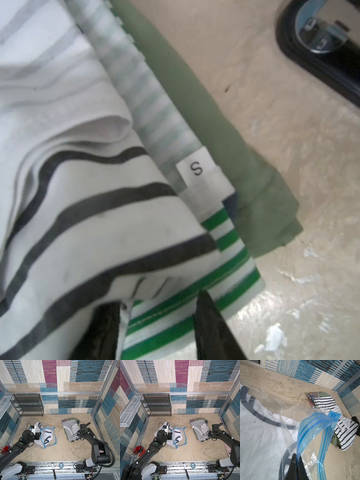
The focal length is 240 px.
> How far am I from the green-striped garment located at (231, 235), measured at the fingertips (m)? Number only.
0.042
